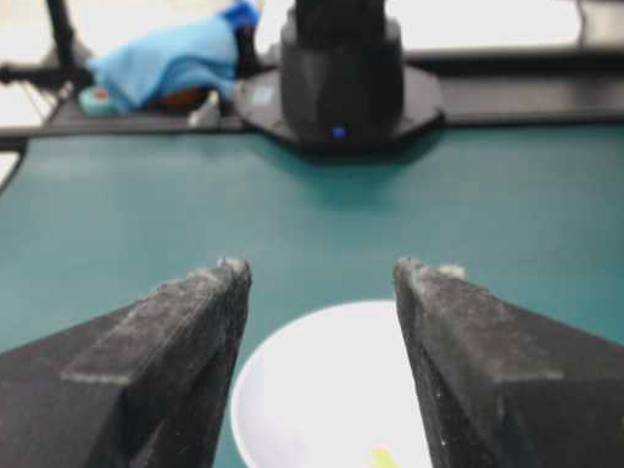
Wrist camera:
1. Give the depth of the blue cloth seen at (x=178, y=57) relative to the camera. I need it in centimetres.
78.1 centimetres
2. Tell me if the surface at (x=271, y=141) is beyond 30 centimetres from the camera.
yes
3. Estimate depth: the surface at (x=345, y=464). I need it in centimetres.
42.1 centimetres
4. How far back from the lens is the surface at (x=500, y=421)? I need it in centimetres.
9.1 centimetres
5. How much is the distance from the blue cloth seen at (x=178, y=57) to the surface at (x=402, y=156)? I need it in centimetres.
24.3 centimetres
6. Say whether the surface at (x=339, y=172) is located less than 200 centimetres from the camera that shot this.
yes
